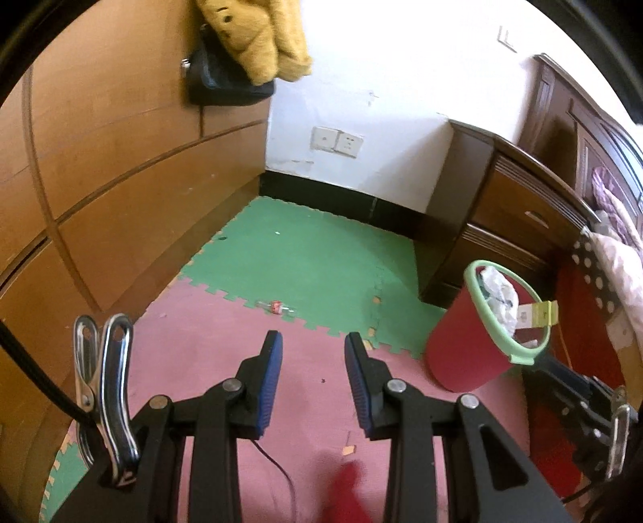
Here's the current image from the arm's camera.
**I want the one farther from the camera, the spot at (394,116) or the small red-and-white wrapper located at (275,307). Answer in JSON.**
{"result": "spot at (394,116)"}

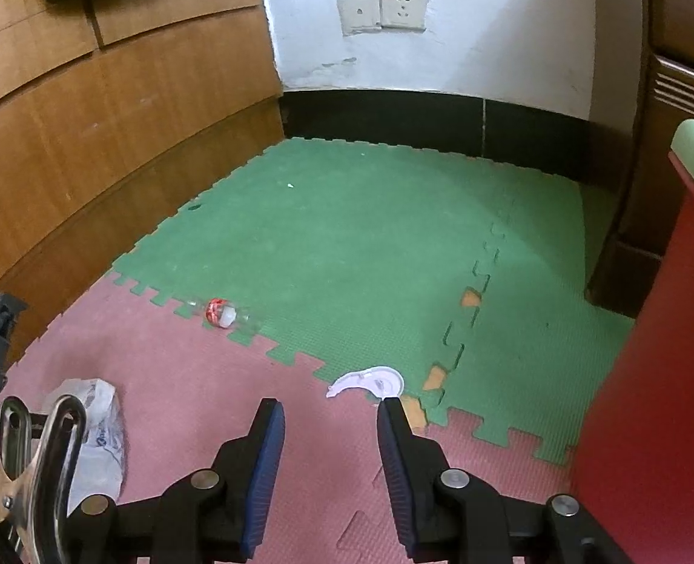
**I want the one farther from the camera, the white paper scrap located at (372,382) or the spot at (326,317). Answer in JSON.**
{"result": "spot at (326,317)"}

